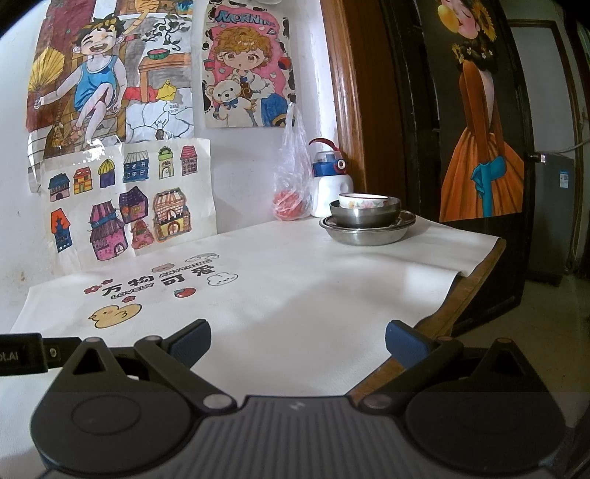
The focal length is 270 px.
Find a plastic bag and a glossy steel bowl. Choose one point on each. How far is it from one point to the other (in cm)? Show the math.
Plastic bag: pixel (294, 173), depth ≈ 58.7 cm
Glossy steel bowl: pixel (379, 217), depth ≈ 41.3 cm
Gap in the image plane ≈ 18.5 cm
Depth gap = 58.7 - 41.3 = 17.4 cm
Straight-line distance = √(gap in the image plane² + depth gap²) = √(18.5² + 17.4²) = 25.4 cm
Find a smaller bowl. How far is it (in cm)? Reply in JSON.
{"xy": [349, 200], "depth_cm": 43.2}
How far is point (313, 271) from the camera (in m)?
0.34
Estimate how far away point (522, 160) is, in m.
0.90
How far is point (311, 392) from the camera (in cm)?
14.9
